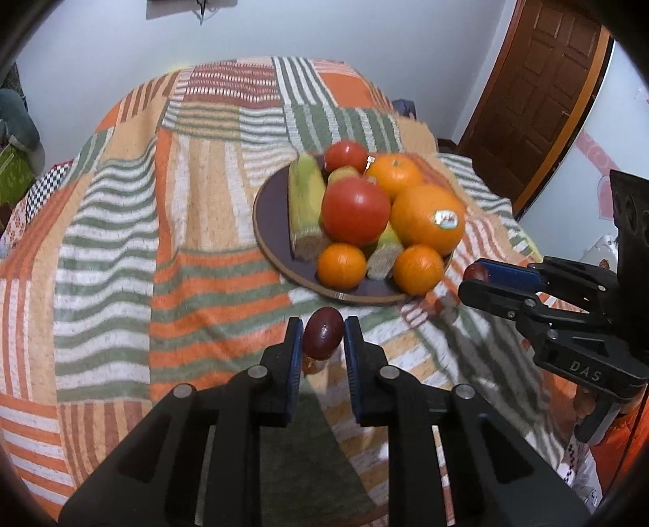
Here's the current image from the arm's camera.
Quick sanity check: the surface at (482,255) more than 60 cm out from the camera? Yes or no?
No
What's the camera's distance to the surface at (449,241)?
Maybe 18.1 cm.
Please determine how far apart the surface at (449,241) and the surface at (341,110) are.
Estimated: 34.1 cm.
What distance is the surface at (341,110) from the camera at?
Roughly 39.3 cm.
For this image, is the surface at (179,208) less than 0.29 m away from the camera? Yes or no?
Yes
